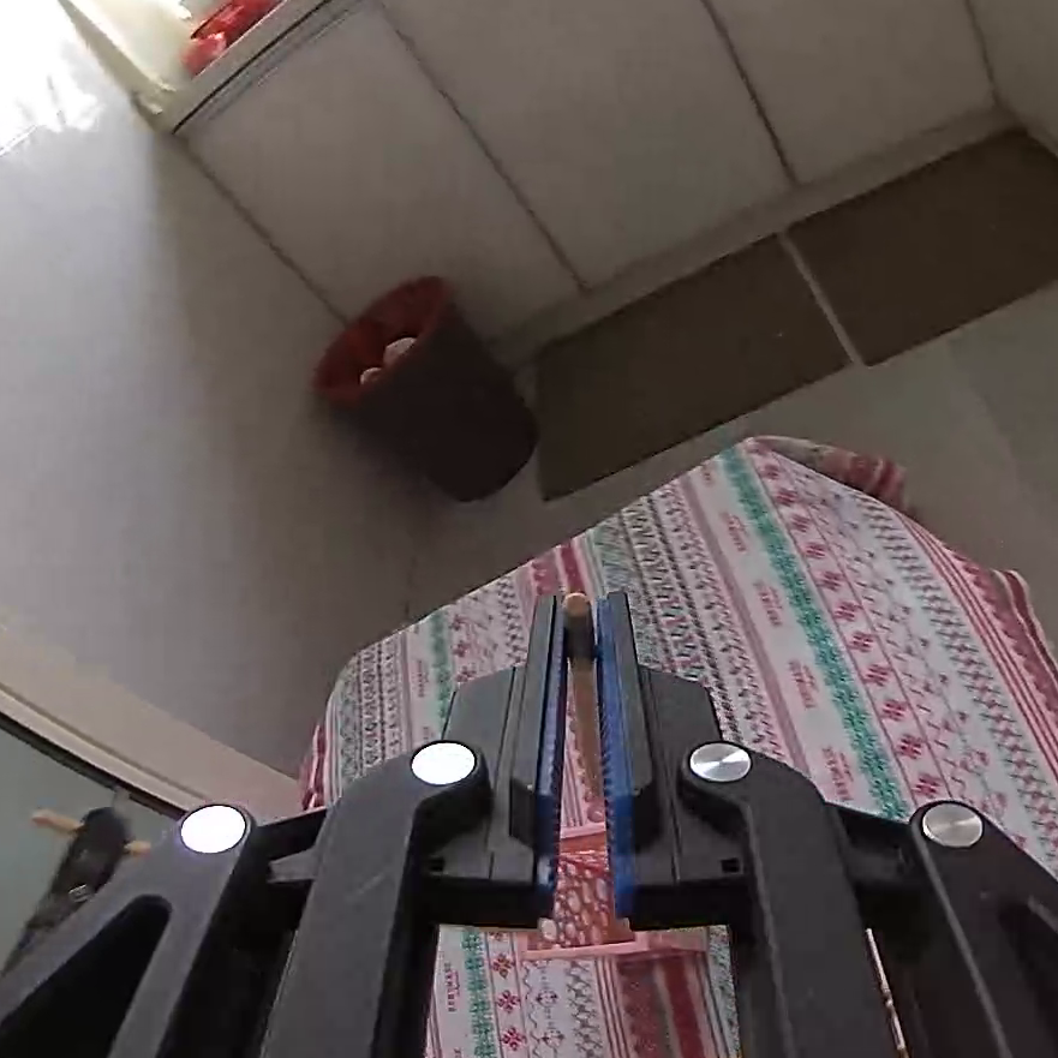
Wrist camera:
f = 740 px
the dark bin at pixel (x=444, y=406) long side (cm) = 37.2
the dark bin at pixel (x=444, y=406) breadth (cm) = 21.9
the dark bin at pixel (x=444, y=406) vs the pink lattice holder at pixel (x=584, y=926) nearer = pink lattice holder
